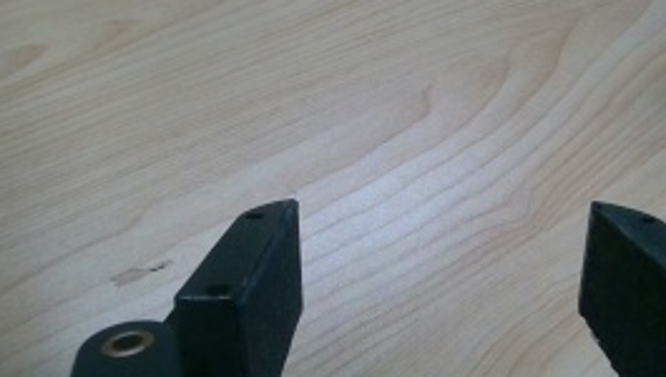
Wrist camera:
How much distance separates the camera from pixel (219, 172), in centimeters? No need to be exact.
21
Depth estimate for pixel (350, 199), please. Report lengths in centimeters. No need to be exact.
21
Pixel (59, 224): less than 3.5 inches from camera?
no
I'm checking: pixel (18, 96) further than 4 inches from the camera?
yes
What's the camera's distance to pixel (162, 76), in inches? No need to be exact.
9
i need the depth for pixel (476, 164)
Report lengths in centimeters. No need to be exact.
23
